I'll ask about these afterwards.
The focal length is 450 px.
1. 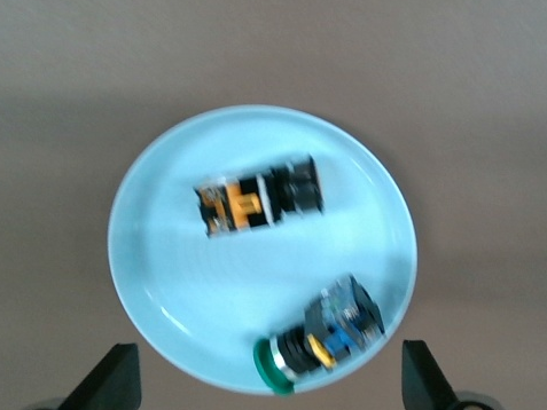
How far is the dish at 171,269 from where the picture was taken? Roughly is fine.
In this image, the depth of the dish at 171,269 is roughly 297 mm.

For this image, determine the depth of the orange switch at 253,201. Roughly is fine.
The camera's distance to the orange switch at 253,201 comes out to 239 mm.

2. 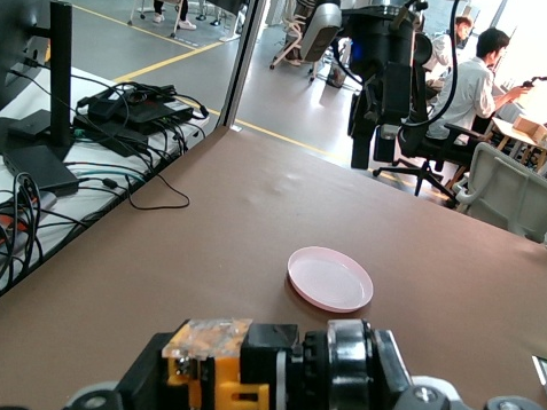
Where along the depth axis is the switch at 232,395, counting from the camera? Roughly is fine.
By my estimate, the switch at 232,395 is 129 mm from the camera.

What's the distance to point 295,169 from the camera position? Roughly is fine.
Along the camera's viewing axis, point 295,169 is 1446 mm out.

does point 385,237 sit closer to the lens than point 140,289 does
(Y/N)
N

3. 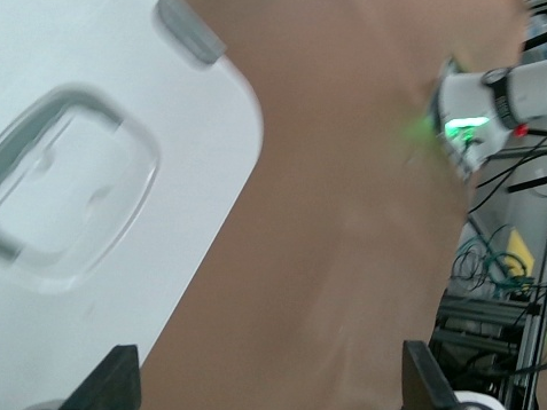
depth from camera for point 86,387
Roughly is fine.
The camera's distance to point 86,387 comes out to 126 mm.

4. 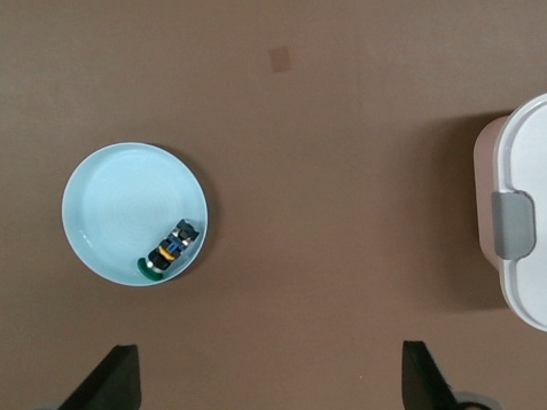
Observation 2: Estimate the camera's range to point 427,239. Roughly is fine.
By my estimate, point 427,239 is 1298 mm from the camera.

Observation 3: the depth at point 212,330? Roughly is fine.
The camera is separated from point 212,330 by 563 mm.

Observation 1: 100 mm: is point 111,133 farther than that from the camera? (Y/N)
Y

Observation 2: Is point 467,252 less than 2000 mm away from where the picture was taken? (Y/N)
Y

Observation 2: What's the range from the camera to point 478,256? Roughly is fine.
In camera coordinates, point 478,256 has a depth of 1293 mm.

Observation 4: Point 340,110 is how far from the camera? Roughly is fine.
The depth of point 340,110 is 549 mm.

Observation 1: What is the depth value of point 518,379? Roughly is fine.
Point 518,379 appears at a camera distance of 298 mm.

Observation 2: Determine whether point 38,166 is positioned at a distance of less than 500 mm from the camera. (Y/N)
N

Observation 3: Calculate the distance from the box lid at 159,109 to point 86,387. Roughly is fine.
The distance from the box lid at 159,109 to point 86,387 is 266 mm.

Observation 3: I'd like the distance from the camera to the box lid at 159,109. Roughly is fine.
The box lid at 159,109 appears at a camera distance of 357 mm.

